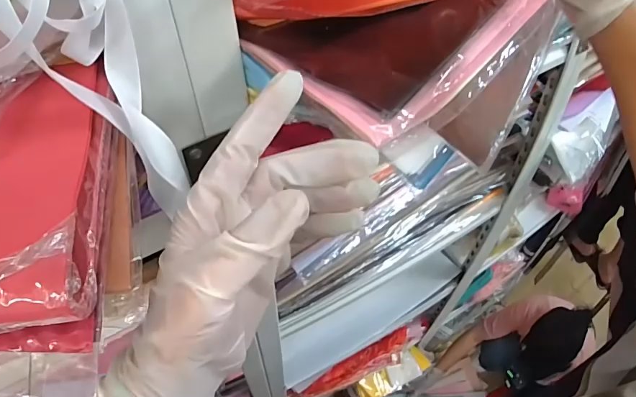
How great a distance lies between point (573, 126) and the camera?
0.820 metres

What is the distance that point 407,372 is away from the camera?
55.58 inches

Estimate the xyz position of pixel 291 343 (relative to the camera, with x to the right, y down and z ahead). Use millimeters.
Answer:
(-51, 324, 953)

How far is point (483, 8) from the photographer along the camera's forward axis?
0.353 meters

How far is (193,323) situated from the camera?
181 mm

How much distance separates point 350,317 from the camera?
0.951 meters

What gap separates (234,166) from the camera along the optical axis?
21.4 cm

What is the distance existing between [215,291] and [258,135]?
8.4 cm

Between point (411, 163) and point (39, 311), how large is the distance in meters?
0.237

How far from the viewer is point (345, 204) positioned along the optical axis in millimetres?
238

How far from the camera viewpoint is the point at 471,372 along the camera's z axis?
1650 mm

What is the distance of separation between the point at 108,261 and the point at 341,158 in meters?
0.128

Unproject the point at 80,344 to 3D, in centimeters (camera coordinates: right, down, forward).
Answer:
(-10.0, 6.4, 16.3)

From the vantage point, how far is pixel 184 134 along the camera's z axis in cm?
29.6

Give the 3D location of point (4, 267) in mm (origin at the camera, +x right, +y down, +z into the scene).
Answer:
(-121, 27, 138)
